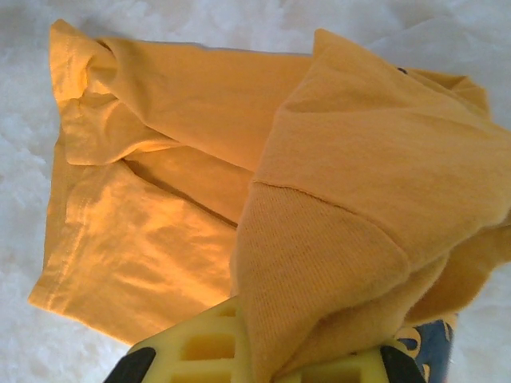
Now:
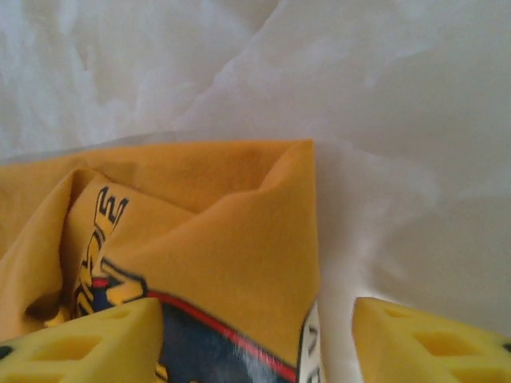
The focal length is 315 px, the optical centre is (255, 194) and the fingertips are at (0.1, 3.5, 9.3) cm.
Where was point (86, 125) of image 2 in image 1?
[262, 38]
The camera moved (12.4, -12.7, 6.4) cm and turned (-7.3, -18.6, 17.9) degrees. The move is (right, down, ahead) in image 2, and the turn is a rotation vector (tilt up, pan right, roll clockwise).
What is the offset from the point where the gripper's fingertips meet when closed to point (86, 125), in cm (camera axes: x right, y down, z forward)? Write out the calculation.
In image 1: (262, 38)
Lens distortion: small
Without the rotation = (262, 38) rotated by (7.3, 18.6, -17.9) degrees = (309, -33)
Disparity in x = 309 - 86 = 223 px
Pixels from centre = 309 - 255 = 54 px
Depth = (focal length · move right - pixels from centre · move ahead) / disparity = (315 · 12.4 - 54 · 6.4) / 223 = (3906 - 345.6) / 223 = 3560.4 / 223 = 16.0 cm
Right of the camera = (x - centre x) · depth / focal length = (86 - 255) · 16.0 / 315 = -8.6 cm
Down from the camera = (y - centre y) · depth / focal length = (125 - 194) · 16.0 / 315 = -3.5 cm
From the fingertips = (right, down, depth) - fingertips = (-8.6, -3.5, 16.0) - (0.1, 3.5, 9.3) = (-8.7, -7.0, 6.7) cm
Between the fingers? no
